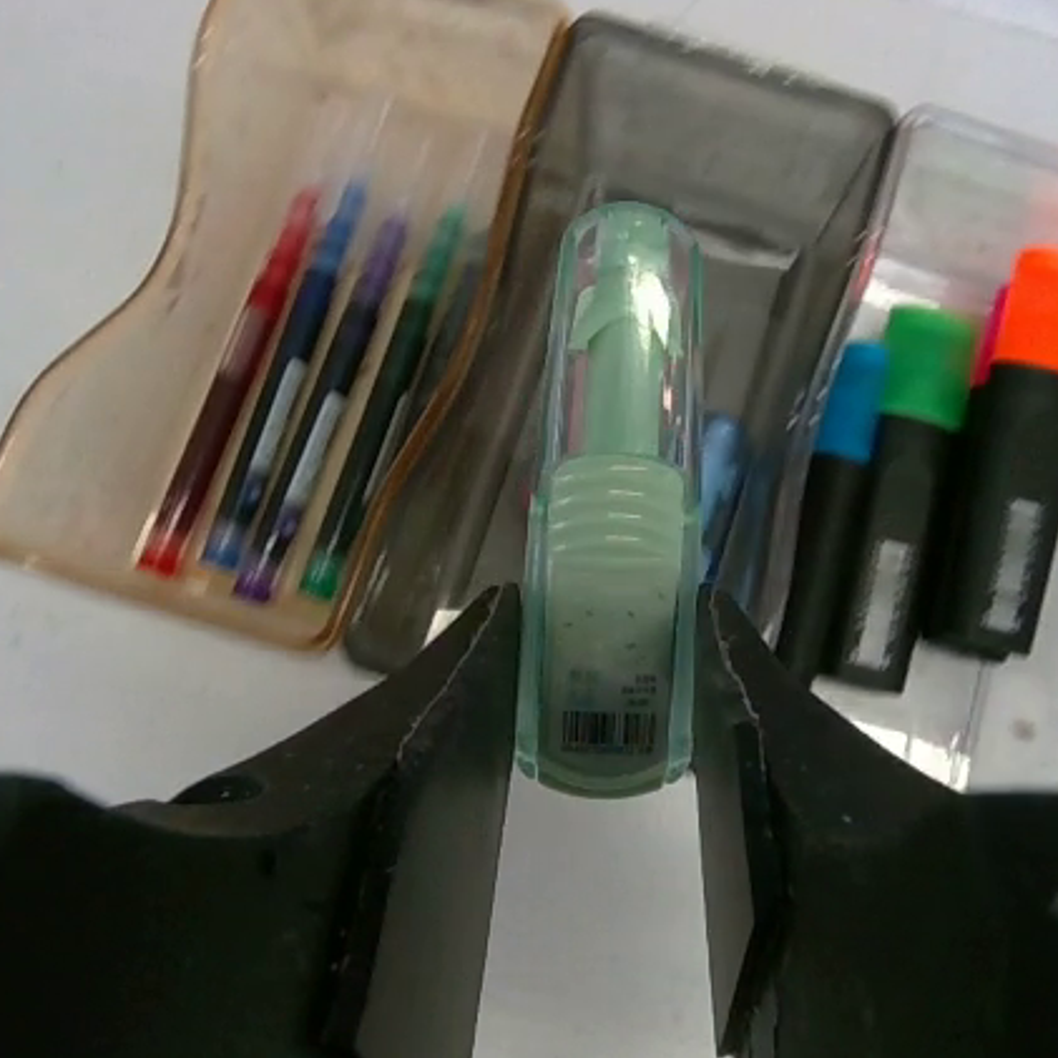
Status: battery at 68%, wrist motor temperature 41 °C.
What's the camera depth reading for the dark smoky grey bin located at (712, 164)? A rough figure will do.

270 millimeters

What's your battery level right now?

My battery is at 68%.

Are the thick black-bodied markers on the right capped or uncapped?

The thick black-bodied markers on the right are capped.

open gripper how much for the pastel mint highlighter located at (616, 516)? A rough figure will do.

25 millimeters

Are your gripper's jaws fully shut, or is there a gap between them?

My jaws are partly open, with a gap between them where an object is held.

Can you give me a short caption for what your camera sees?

A robot gripper holds a pale green item above see-through trays of colourful pens and markers.

